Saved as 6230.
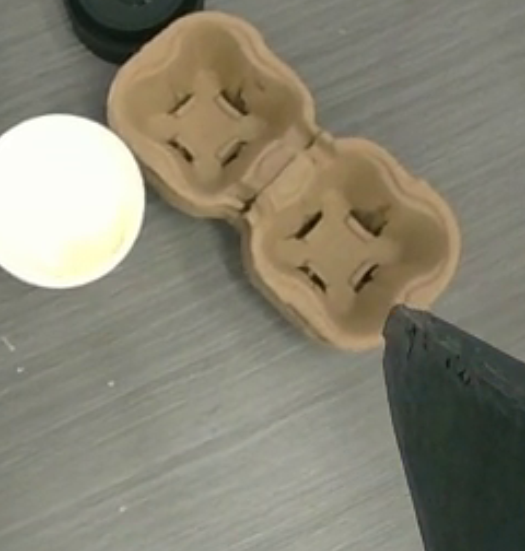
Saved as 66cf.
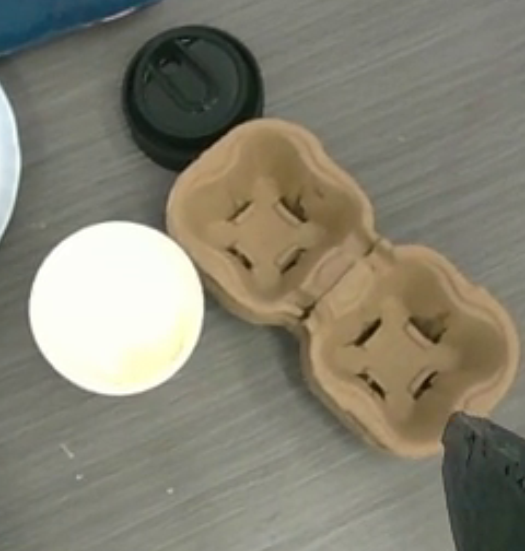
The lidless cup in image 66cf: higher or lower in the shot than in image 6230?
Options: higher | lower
lower

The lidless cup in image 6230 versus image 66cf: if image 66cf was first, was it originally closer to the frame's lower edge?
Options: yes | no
yes

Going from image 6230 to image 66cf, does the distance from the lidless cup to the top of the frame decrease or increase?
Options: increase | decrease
increase

